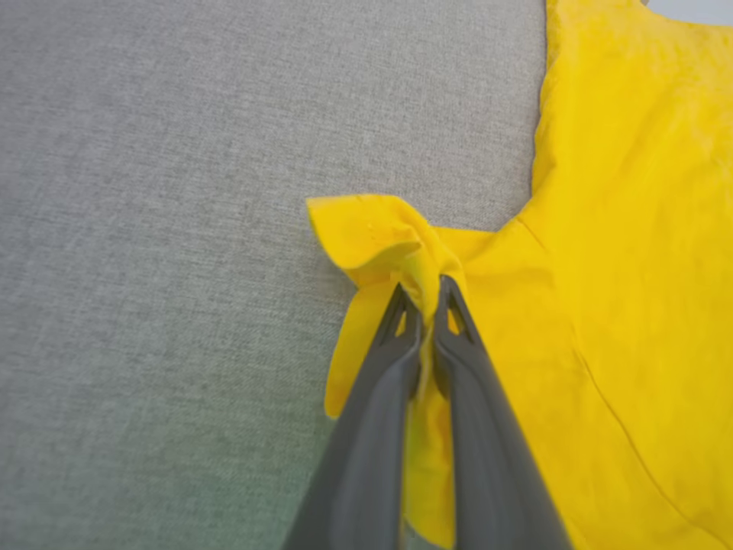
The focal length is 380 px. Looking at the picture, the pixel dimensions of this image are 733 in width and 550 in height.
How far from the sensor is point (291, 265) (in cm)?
13.1

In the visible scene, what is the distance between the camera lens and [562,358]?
126 millimetres

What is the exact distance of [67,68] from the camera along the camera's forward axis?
0.507 ft

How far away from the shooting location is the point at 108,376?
116mm

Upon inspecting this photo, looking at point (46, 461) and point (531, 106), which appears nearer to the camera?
point (46, 461)

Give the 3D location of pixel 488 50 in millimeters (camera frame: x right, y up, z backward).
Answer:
(65, 121, -188)

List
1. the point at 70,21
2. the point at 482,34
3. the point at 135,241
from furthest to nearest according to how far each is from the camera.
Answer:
the point at 482,34
the point at 70,21
the point at 135,241

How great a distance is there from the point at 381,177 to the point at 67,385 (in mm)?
119

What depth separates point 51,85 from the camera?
0.494 feet

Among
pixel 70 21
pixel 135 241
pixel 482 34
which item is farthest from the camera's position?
pixel 482 34

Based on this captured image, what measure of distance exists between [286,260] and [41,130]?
10.3 centimetres

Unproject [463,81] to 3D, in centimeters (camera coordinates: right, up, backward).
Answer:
(4.7, 9.6, -17.4)

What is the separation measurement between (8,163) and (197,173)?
64 mm

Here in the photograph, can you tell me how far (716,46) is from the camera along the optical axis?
227mm

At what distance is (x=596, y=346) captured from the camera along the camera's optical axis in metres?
0.130

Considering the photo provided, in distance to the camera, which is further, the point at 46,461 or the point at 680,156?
the point at 680,156

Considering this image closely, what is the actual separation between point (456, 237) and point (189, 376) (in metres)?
0.100

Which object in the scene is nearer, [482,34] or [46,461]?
[46,461]

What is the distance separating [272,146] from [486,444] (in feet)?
0.426

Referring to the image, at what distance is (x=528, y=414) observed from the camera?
0.394 feet

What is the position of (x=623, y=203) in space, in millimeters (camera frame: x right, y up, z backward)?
(119, 33, -157)

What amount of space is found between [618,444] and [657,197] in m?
0.117

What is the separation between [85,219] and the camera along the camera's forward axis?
131 millimetres
